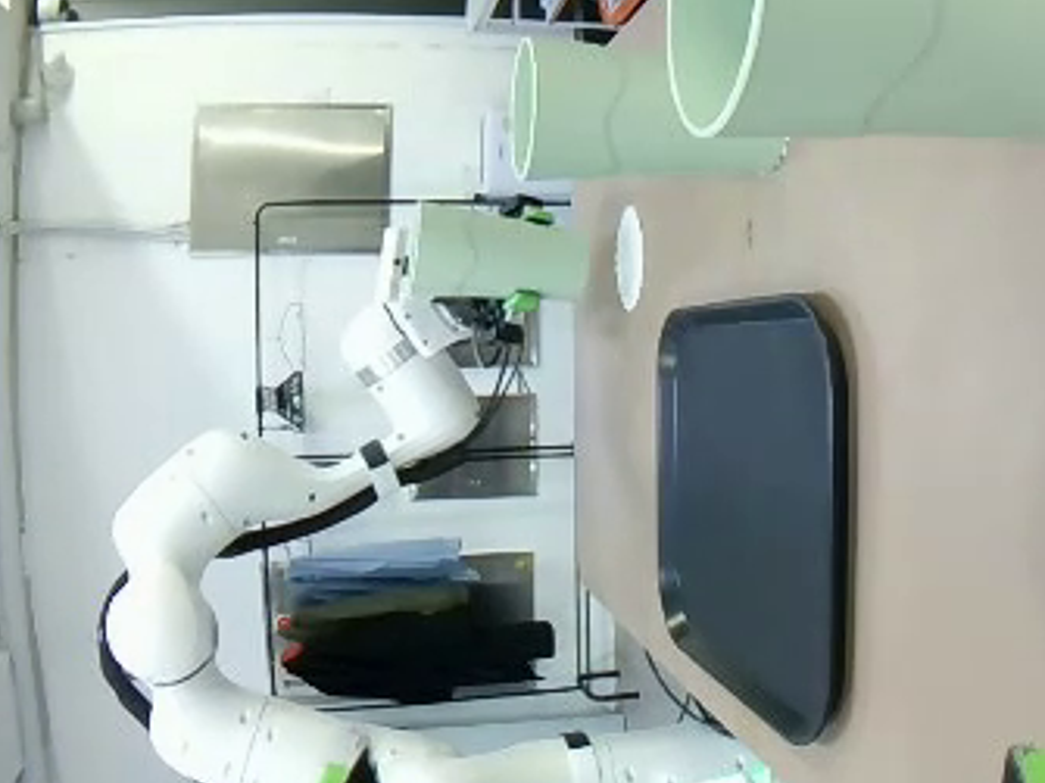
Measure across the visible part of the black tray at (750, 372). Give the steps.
Real span: about 26.2 cm
Edges: (753, 301), (753, 709)
Span in the image = 709 - 301 = 408 px
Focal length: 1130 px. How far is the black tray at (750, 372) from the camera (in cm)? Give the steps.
Distance = focal length * real span / span in the image = 1130 * 26.2 / 408 = 72.6 cm
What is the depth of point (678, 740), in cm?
116.8
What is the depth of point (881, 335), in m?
0.559
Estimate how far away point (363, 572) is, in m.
4.265
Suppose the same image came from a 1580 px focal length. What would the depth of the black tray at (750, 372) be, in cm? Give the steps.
Distance = focal length * real span / span in the image = 1580 * 26.2 / 408 = 101.5 cm
